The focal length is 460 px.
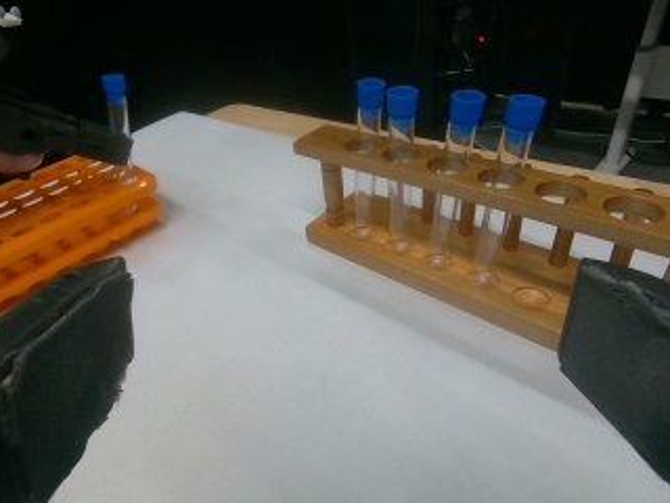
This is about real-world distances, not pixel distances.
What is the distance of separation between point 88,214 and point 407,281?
0.25 metres

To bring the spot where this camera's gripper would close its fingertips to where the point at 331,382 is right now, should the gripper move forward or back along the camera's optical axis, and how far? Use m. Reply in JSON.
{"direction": "forward", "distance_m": 0.140}

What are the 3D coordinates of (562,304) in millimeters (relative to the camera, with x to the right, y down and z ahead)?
(126, 30, 265)

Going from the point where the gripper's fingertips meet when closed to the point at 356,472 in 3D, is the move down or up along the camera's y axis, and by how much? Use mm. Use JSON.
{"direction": "down", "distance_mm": 96}

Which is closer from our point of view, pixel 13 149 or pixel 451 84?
pixel 13 149

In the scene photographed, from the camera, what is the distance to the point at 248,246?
0.36 metres

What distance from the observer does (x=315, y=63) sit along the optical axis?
1.61 metres

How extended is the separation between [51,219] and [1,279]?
0.06m

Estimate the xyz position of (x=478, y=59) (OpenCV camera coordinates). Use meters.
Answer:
(0.588, -0.793, 1.926)

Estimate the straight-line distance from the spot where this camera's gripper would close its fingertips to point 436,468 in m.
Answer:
0.14

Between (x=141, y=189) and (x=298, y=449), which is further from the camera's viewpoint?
(x=141, y=189)

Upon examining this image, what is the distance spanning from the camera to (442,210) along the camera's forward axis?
0.28 m

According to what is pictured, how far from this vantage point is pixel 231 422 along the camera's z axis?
0.24 m

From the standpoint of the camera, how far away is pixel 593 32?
1.86 m

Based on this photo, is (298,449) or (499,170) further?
(499,170)

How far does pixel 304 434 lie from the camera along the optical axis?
0.750 feet

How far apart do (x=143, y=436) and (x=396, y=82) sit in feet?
5.14

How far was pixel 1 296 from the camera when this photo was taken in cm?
31.3

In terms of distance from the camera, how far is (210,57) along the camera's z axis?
1433 mm

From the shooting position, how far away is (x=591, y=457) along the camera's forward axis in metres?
0.21

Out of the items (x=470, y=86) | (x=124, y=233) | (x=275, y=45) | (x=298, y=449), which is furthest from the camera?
(x=470, y=86)

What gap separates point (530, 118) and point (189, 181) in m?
0.35

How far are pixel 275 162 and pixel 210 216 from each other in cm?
11.1

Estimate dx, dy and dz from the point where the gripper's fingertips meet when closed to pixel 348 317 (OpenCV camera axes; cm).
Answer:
(0.8, 3.6, 17.9)

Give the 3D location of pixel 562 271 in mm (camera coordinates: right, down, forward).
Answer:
(137, 12, 287)

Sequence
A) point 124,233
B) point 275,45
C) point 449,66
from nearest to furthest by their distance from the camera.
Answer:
point 124,233 < point 275,45 < point 449,66

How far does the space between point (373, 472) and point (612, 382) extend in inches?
6.11
